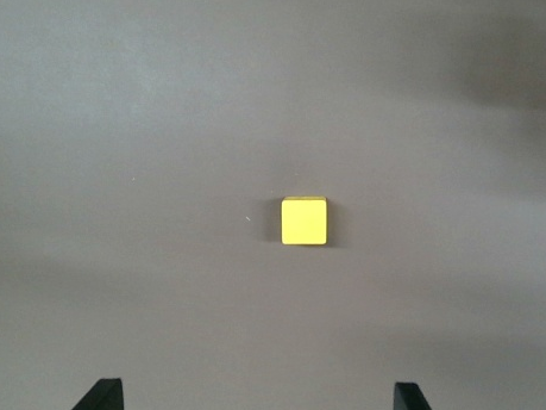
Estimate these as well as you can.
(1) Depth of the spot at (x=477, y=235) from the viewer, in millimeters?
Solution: Estimated at 540 millimeters.
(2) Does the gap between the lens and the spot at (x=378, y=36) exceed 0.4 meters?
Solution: yes
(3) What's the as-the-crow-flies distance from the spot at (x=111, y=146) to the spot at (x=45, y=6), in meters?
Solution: They're about 0.177 meters apart.
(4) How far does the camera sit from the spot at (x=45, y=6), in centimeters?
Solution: Roughly 56.2 centimeters from the viewpoint.
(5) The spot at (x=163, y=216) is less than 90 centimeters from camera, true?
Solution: yes
